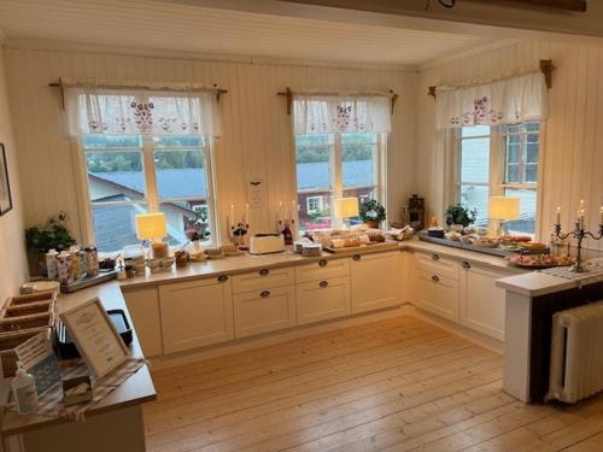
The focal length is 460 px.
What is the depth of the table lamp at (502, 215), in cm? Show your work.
Opposite edges: (503, 195), (503, 235)
Real size ≈ 33.8 cm
Size in the image = 235 - 195 = 40 px
Depth = focal length · real size / size in the image = 460 · 33.8 / 40 = 388.7 cm
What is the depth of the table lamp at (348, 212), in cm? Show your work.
Opposite edges: (344, 197), (344, 226)
Real size ≈ 29.9 cm
Size in the image = 226 - 197 = 29 px
Depth = focal length · real size / size in the image = 460 · 29.9 / 29 = 474.3 cm
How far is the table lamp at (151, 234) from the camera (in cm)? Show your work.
Opposite edges: (151, 212), (151, 258)
Real size ≈ 38.3 cm
Size in the image = 258 - 212 = 46 px
Depth = focal length · real size / size in the image = 460 · 38.3 / 46 = 383.0 cm
